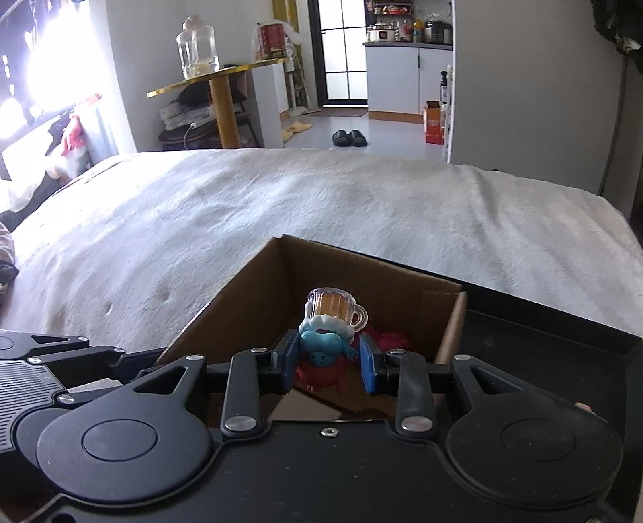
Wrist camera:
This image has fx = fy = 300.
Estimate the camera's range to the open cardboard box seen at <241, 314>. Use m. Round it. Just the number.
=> 0.20
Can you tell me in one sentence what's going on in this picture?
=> A black gripper with blue-tipped fingers is reaching over an open cardboard box of small colourful toys, with a bed covered in a pale blanket and a bright room behind it.
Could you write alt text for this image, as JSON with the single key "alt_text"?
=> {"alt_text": "A black two-fingered gripper above a cardboard box of small toys beside a bed in a sunlit room"}
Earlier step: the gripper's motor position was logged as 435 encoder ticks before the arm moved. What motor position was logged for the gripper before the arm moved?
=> The logged motor position was 435 encoder ticks.
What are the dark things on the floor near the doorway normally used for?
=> Wearing on the feet
